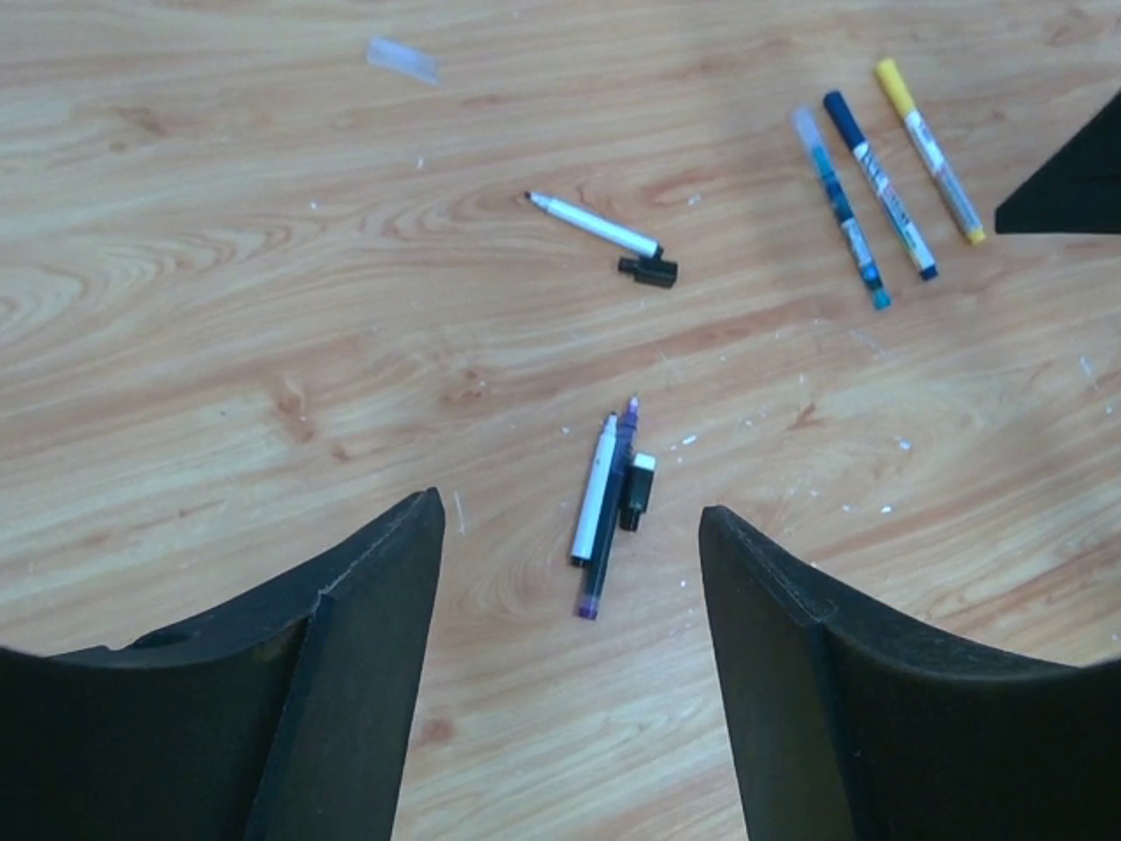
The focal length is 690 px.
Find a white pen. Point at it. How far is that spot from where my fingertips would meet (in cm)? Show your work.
Where the fingertips would meet: pixel (567, 512), depth ≈ 14.9 cm
White pen: pixel (596, 489), depth ≈ 35.8 cm
Ahead = object depth − fingertip depth = 35.8 − 14.9 = 20.9 cm
Right of the fingertips ≈ 1.4 cm
Down from the fingertips ≈ 1.4 cm
Distance = √(ahead² + right² + down²) = √(20.9² + 1.4² + 1.4²) = 21.0 cm
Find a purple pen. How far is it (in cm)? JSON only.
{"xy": [608, 522], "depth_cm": 35.5}
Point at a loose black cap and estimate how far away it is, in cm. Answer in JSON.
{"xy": [647, 270], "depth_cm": 39.0}
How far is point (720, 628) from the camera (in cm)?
12.2
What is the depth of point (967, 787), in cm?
5.1
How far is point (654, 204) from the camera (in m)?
0.414
